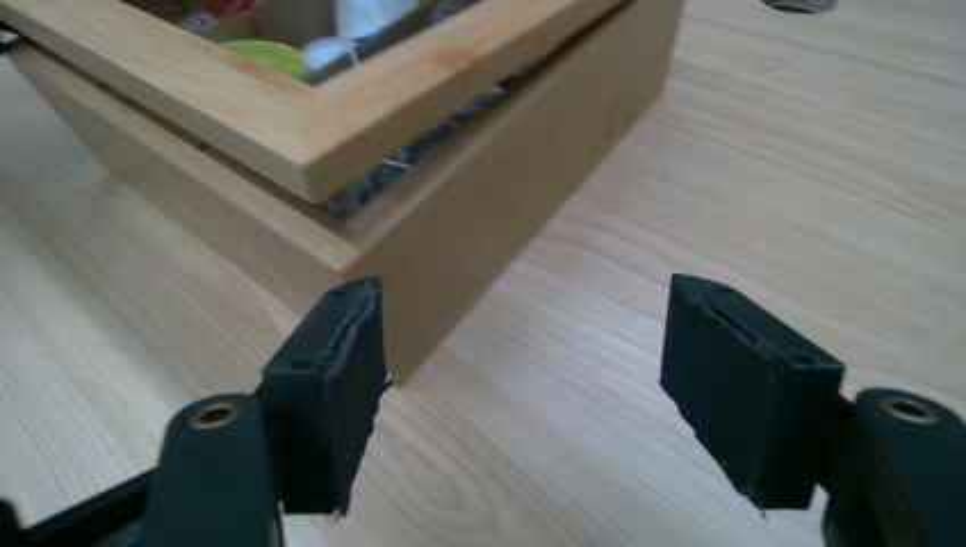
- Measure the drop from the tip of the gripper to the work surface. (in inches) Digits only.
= 3.1
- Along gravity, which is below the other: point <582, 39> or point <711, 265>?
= point <711, 265>
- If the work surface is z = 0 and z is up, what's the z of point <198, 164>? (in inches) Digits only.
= 2.8
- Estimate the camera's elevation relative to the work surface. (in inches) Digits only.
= 6.8
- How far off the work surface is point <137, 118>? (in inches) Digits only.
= 2.9
